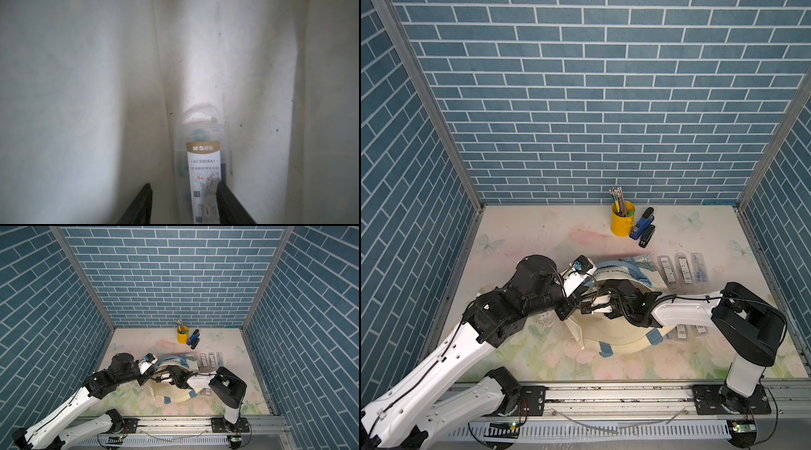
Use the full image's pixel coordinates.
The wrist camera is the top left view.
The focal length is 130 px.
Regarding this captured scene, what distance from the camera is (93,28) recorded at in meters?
0.063

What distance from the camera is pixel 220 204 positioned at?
0.084 meters

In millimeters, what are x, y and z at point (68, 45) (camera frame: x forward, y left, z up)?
(57, 51, 30)

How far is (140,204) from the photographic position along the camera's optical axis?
0.071m

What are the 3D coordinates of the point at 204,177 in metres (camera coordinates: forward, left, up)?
(0.093, -0.017, -0.043)

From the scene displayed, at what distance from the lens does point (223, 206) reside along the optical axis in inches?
3.10

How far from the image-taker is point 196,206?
9.3cm

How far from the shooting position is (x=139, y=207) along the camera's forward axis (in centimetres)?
7.0

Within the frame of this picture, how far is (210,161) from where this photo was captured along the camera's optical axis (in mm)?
93

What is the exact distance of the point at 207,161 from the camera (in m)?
0.093
